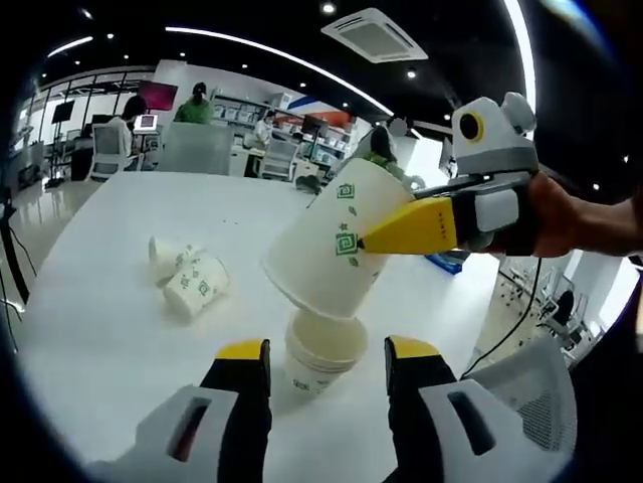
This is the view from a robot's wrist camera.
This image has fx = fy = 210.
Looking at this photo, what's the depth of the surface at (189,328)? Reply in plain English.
In camera coordinates, the surface at (189,328) has a depth of 0.22 m.
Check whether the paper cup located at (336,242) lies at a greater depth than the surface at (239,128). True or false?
False
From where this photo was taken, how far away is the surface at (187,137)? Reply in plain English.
The camera is separated from the surface at (187,137) by 0.93 m.
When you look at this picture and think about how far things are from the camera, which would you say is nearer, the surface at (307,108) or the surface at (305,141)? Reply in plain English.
The nearer to the camera, of the surface at (307,108) and the surface at (305,141), is the surface at (305,141).
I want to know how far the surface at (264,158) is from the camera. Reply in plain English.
The surface at (264,158) sits 2.63 m from the camera.
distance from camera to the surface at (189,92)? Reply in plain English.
From where the picture was taken, the surface at (189,92) is about 2.79 m away.
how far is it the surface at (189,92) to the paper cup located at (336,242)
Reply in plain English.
Taking depth into account, the surface at (189,92) and the paper cup located at (336,242) are 4.92 m apart.
